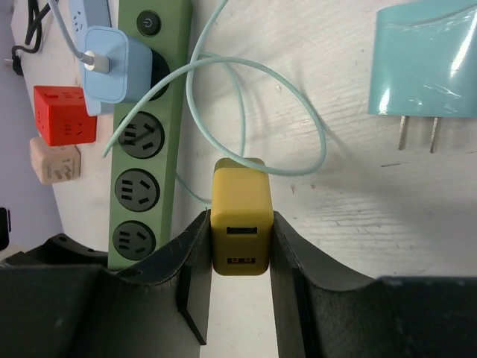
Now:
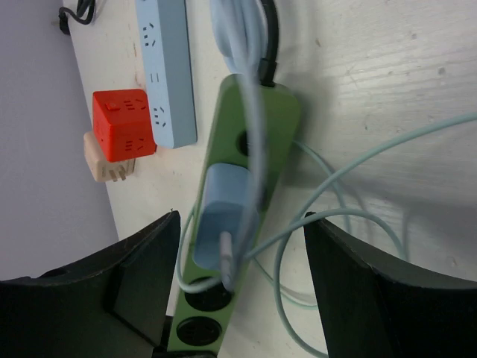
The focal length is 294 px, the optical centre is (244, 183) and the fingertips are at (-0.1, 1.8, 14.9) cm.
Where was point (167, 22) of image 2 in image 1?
[91, 9]
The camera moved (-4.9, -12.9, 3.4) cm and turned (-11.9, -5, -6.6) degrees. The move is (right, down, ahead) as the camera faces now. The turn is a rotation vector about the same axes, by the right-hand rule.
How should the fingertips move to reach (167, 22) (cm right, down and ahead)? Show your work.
Match in image 1: (91, 9)
Lens distortion: small
Without the rotation = (91, 9) rotated by (11.9, 5, 6.6) degrees = (127, -95)
Shift in y = -95 − 22 = -117 px
Pixels from centre = -95 − 183 = -278 px
Depth = (focal length × move down − pixels from centre × move ahead) ÷ shift = (294 × (-12.9) − (-278) × 3.4) ÷ (-117) = (-3792.6 − (-945.2)) ÷ (-117) = -2847.4 ÷ (-117) = 24.3 cm
Right of the camera ≈ -6.5 cm
Down from the camera ≈ -13.5 cm
From the fingertips = (right, down, depth) − fingertips = (-6.5, -13.5, 24.3) − (-0.1, 1.8, 14.9) = (-6.4, -15.3, 9.4) cm
Would closing now pinch that exact spot? no
